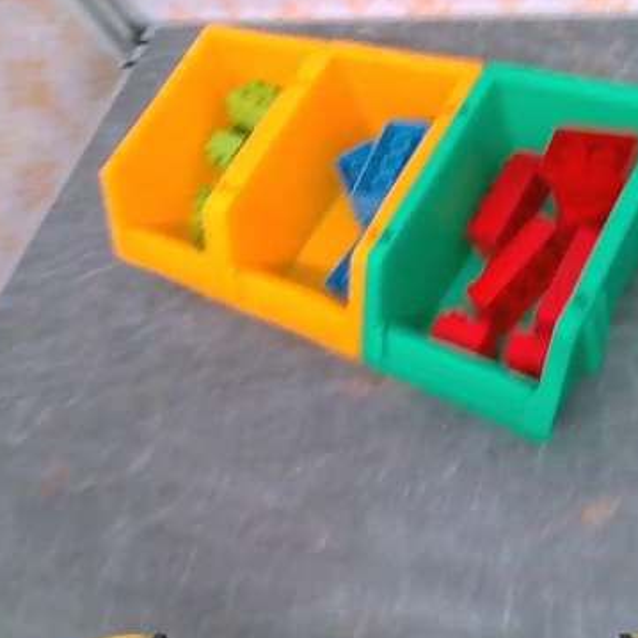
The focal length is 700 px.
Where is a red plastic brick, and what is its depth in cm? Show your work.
Location: (518, 192)
Endpoints: (480, 251), (539, 158)
Apparent span = sqrt((539 - 480)^2 + (251 - 158)^2) = 110 px
True span: about 6.5 cm
Depth = focal length * true span / apparent span = 700 * 6.5 / 110 = 41.4 cm
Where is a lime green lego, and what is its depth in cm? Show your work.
Location: (249, 100)
Endpoints: (233, 121), (264, 80)
Apparent span = sqrt((264 - 233)^2 + (121 - 80)^2) = 51 px
True span: about 3.9 cm
Depth = focal length * true span / apparent span = 700 * 3.9 / 51 = 53.5 cm
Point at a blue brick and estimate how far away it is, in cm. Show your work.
Location: (400, 139)
Endpoints: (355, 211), (410, 122)
Apparent span = sqrt((410 - 355)^2 + (211 - 122)^2) = 105 px
True span: about 7.0 cm
Depth = focal length * true span / apparent span = 700 * 7.0 / 105 = 46.7 cm
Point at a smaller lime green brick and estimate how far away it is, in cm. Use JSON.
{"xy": [217, 148], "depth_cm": 52.8}
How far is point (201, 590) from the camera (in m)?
0.424
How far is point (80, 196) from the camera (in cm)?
62.6
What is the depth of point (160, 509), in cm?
45.9
